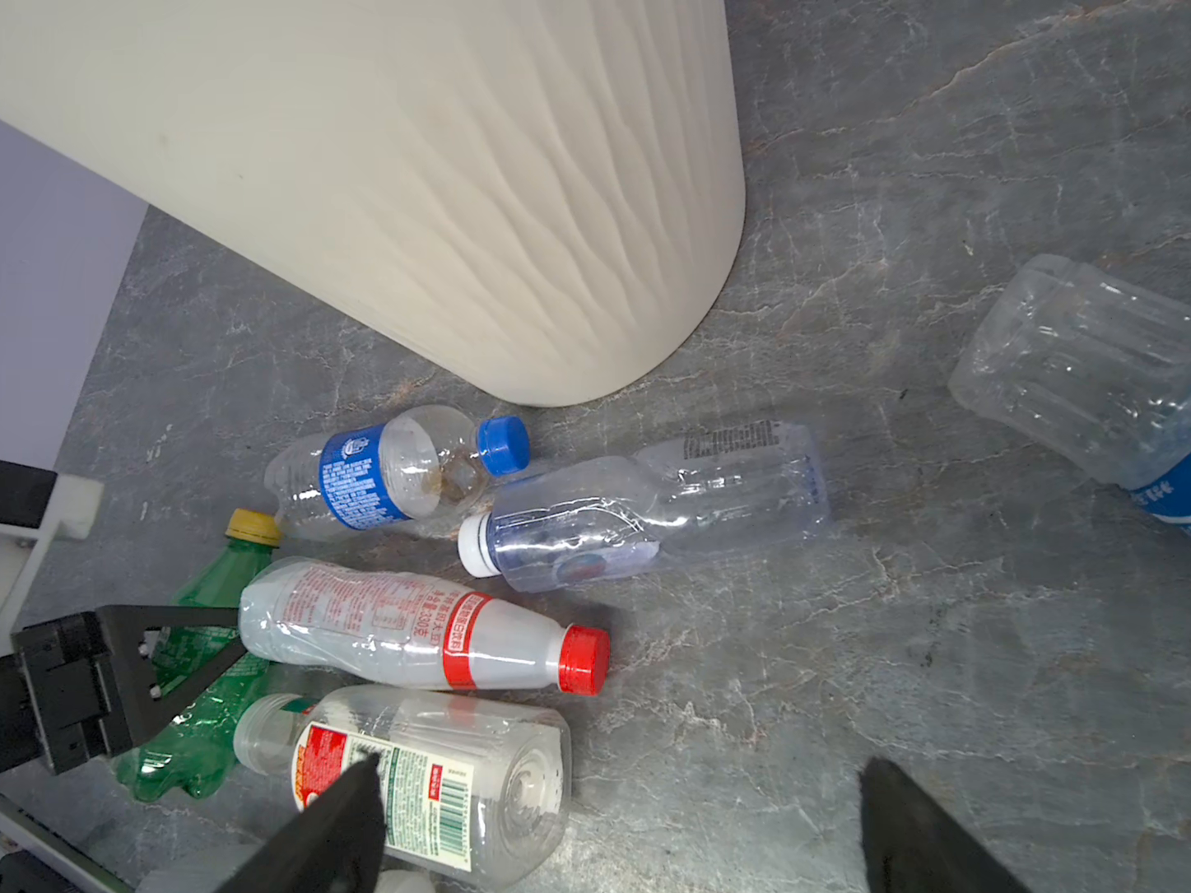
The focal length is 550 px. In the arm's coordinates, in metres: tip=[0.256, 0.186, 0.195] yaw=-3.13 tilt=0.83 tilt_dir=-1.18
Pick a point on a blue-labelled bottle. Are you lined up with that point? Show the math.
Blue-labelled bottle: at (1190, 410)
Spot straight below the gripper: (763, 703)
Gap right in the image ~ 0.150 m
Gap up in the image ~ 0.091 m
Image right, in the arm's axes = (cos(yaw), sin(yaw)) = (cos(-3.13), sin(-3.13)) = (-1.000, -0.012)
Image up, in the arm's axes = (-sin(yaw), cos(yaw)) = (0.012, -1.000)
Move = gap right * image right + gap up * image up = 0.150 * (-1.000, -0.012) + 0.091 * (0.012, -1.000) = (-0.149, -0.093) m
New position = tip + move = (0.256, 0.186) + (-0.149, -0.093) = (0.107, 0.093) m
Length of the move = sqrt((-0.149)**2 + (-0.093)**2) = 0.176 m
Lined up (within 0.02 m)? 0.176 >= 0.02, so no
